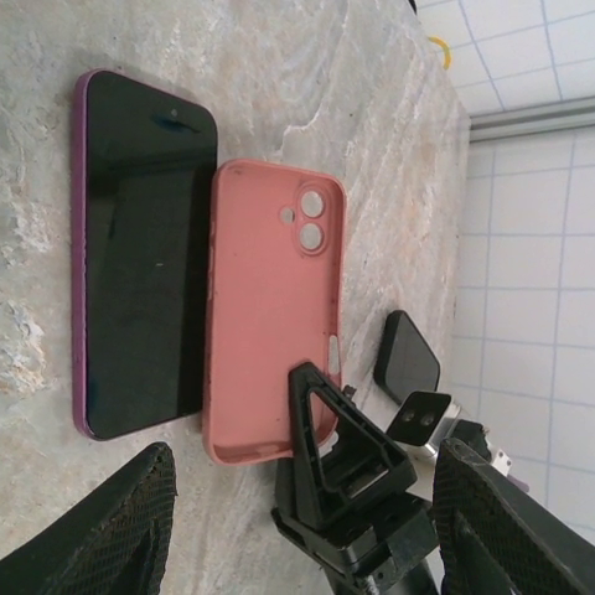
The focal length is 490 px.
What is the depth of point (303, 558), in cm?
33.9
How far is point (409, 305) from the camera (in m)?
0.488
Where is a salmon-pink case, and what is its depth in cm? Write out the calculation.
Pixel: (277, 213)
Edge pixels: (269, 459), (280, 166)
Size in the image = √((280 - 269)² + (459 - 166)²) = 293 px
Physical size ≈ 15.1 cm
Depth = focal length · physical size / size in the image = 490 · 15.1 / 293 = 25.3 cm
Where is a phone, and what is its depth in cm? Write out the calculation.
Pixel: (144, 166)
Edge pixels: (137, 429), (146, 86)
Size in the image = √((146 - 137)² + (429 - 86)²) = 343 px
Physical size ≈ 14.5 cm
Depth = focal length · physical size / size in the image = 490 · 14.5 / 343 = 20.7 cm
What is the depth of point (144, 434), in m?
0.220
